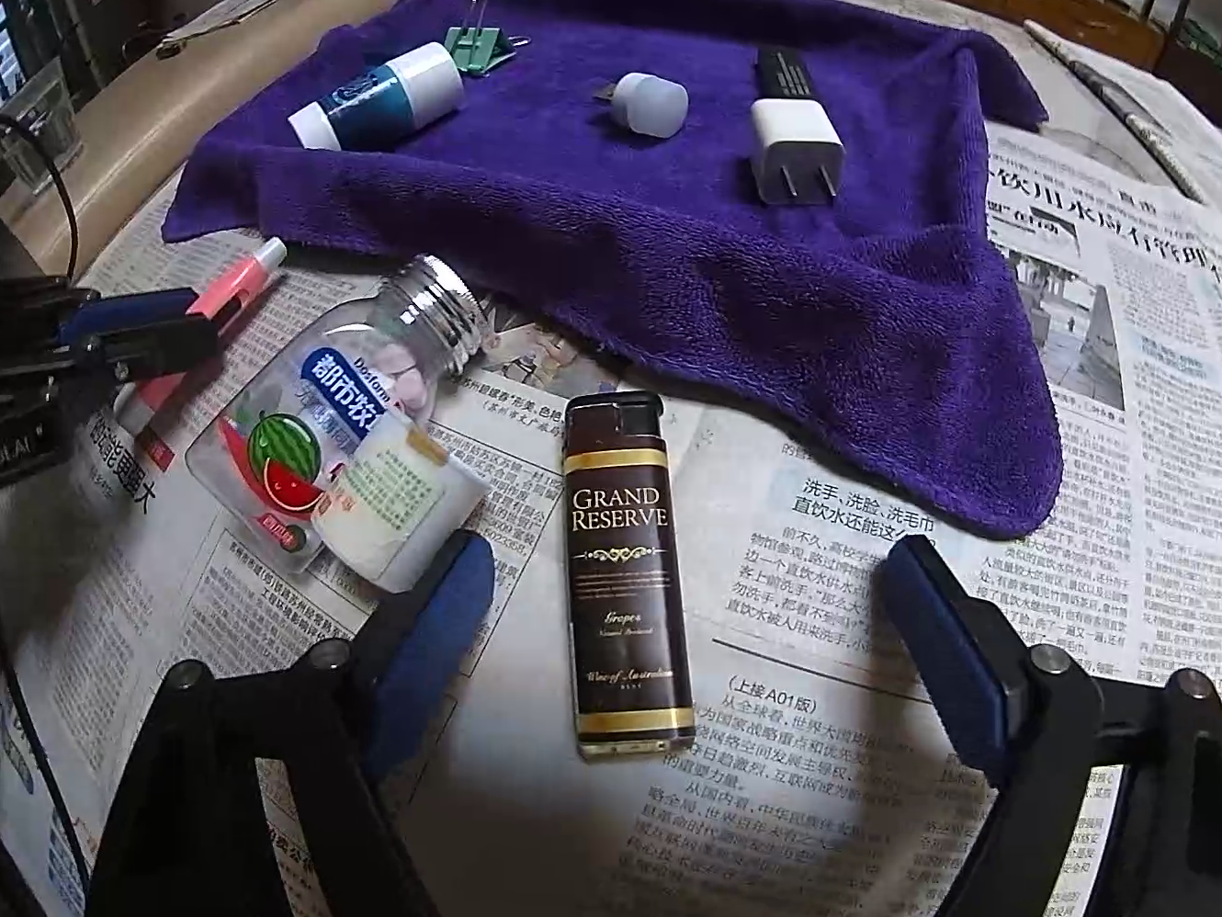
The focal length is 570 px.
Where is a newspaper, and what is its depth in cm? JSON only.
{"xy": [803, 764], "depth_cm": 9.5}
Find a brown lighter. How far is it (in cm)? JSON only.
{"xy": [629, 656], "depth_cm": 9.9}
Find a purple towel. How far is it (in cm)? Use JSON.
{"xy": [869, 316], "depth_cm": 11.4}
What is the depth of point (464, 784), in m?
0.090
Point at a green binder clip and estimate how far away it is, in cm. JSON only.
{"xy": [476, 50], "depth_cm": 24.1}
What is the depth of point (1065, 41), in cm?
34.2
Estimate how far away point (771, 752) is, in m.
0.096
